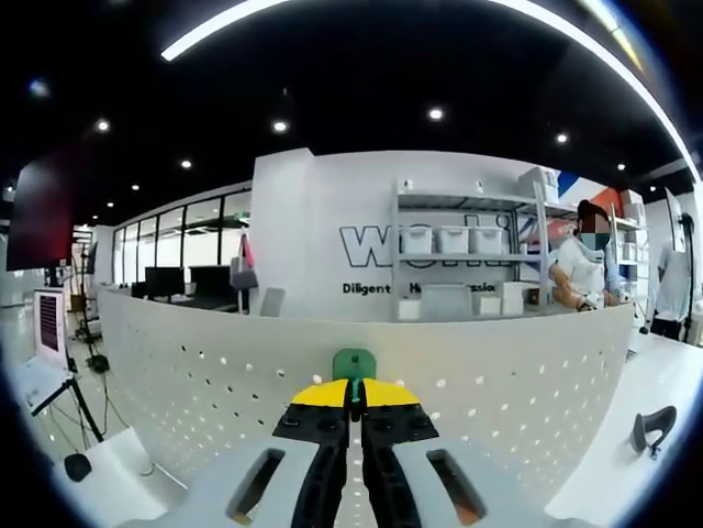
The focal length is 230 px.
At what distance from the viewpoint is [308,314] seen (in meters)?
2.50

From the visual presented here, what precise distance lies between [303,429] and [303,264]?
2432 mm

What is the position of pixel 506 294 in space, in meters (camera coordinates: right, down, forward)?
(1.491, 0.215, 1.930)

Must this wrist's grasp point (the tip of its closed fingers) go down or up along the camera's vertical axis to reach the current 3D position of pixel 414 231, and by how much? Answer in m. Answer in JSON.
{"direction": "up", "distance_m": 0.407}

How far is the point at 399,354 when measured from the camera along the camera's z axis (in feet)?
0.42

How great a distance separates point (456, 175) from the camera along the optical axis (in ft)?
7.81

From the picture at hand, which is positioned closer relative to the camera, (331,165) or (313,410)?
(313,410)

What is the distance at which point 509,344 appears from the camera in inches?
4.60

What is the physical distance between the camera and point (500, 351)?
118 mm

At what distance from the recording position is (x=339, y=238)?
8.449ft

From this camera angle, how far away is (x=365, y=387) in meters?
0.10

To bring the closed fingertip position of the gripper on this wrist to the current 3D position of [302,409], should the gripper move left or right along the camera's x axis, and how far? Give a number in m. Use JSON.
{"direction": "left", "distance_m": 0.031}

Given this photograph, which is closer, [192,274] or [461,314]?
[461,314]

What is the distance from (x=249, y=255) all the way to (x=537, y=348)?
2620 millimetres

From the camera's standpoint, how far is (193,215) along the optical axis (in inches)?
136.53

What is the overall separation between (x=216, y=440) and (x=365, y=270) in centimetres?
241.1

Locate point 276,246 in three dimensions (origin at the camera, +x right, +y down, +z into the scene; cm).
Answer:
(-87.2, -28.1, 245.8)

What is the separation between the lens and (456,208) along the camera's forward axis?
2.31 metres

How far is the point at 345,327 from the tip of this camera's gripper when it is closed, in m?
0.03

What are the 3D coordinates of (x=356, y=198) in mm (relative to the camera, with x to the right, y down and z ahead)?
(14, -836, 2545)

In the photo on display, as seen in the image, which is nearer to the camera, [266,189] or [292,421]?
[292,421]

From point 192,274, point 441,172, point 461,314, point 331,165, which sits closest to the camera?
point 461,314

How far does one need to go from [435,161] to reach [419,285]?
1485 millimetres

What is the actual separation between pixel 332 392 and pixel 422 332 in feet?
0.20

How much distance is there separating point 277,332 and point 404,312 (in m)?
2.01

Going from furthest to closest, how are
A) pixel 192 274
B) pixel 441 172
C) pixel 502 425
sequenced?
pixel 192 274, pixel 441 172, pixel 502 425

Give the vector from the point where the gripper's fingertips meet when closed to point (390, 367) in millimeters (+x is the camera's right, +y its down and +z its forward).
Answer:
(10, 1, 1)
